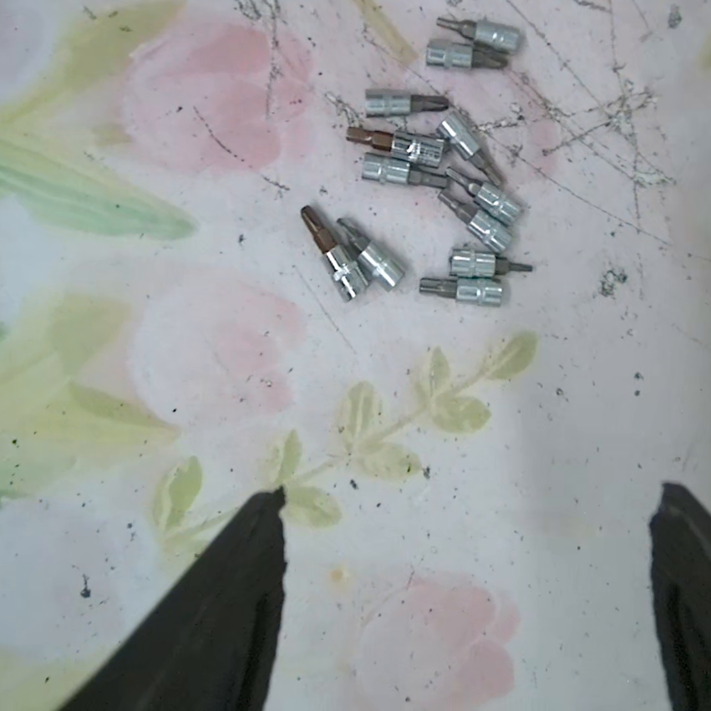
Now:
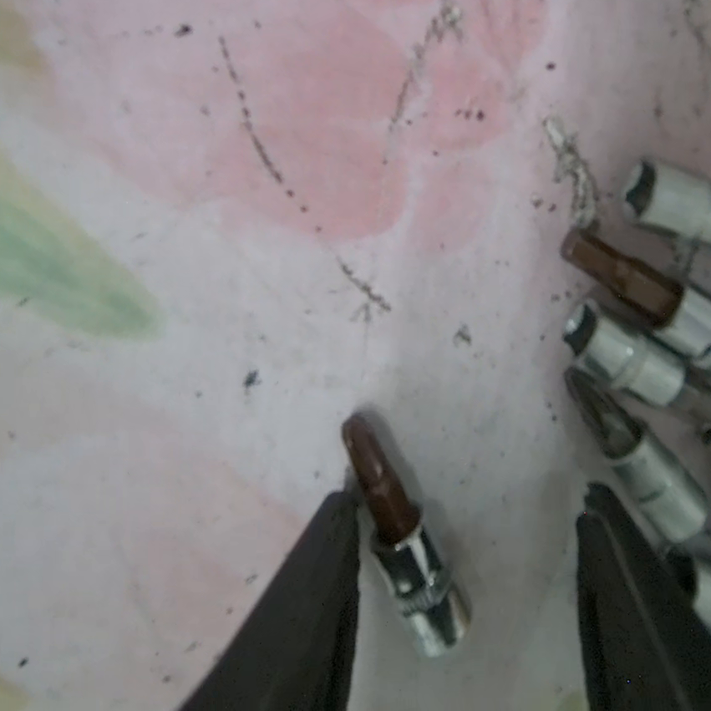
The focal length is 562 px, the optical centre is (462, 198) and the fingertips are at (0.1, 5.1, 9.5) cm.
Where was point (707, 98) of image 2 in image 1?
[385, 63]
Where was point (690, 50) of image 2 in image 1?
[371, 49]
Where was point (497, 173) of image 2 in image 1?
[314, 120]
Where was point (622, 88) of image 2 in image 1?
[350, 71]
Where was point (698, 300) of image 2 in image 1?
[400, 134]
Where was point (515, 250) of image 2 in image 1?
[331, 147]
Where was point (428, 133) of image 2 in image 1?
[281, 114]
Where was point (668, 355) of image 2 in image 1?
[398, 161]
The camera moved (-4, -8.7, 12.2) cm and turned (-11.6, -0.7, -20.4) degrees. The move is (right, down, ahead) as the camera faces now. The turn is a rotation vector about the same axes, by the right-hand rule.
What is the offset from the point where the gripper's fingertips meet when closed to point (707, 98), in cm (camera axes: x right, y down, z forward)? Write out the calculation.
Match in image 1: (385, 63)
Lens distortion: small
Corrected for the turn = (385, 63) rotated by (11.6, 0.7, 20.4) degrees = (463, -82)
Disparity in x = 463 - 707 = -244 px
Pixels from centre = 463 - 462 = 1 px
Depth = (focal length * move right - pixels from centre * move ahead) / disparity = (562 * (-4) - 1 * 12.2) / (-244) = (-2248 - 12.2) / (-244) = -2260.2 / (-244) = 9.3 cm
Right of the camera ≈ 4.0 cm
Down from the camera ≈ -1.5 cm
From the fingertips = (right, down, depth) - fingertips = (4.0, -1.5, 9.3) - (0.1, 5.1, 9.5) = (3.9, -6.6, -0.2) cm
Would the fingertips close on that exact spot? no
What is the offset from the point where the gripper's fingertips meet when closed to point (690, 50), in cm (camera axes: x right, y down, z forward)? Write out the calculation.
Match in image 1: (371, 49)
Lens distortion: small
Corrected for the turn = (371, 49) rotated by (11.6, 0.7, 20.4) degrees = (454, -103)
Disparity in x = 454 - 690 = -236 px
Pixels from centre = 454 - 462 = -8 px
Depth = (focal length * move right - pixels from centre * move ahead) / disparity = (562 * (-4) - (-8) * 12.2) / (-236) = (-2248 - (-97.6)) / (-236) = -2150.4 / (-236) = 9.1 cm
Right of the camera ≈ 3.7 cm
Down from the camera ≈ -2.2 cm
From the fingertips = (right, down, depth) - fingertips = (3.7, -2.2, 9.1) - (0.1, 5.1, 9.5) = (3.6, -7.3, -0.4) cm
Would the fingertips close on that exact spot? no
